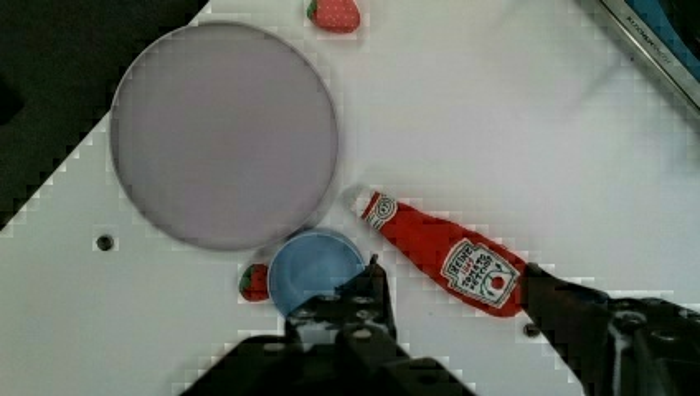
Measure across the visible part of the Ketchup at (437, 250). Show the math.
True size ≈ 5.7 cm
Edges: (427, 272), (452, 223)
Size in the image = √((452 - 427)² + (272 - 223)²) = 55 px
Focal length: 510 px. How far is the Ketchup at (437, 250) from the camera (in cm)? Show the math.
Distance from the camera = focal length · true size / size in the image = 510 · 5.7 / 55 = 52.9 cm
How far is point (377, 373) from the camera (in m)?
0.09
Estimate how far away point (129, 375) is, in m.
0.56
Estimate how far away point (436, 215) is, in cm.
56.4
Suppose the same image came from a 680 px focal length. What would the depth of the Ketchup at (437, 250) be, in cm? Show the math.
Distance from the camera = focal length · true size / size in the image = 680 · 5.7 / 55 = 70.5 cm
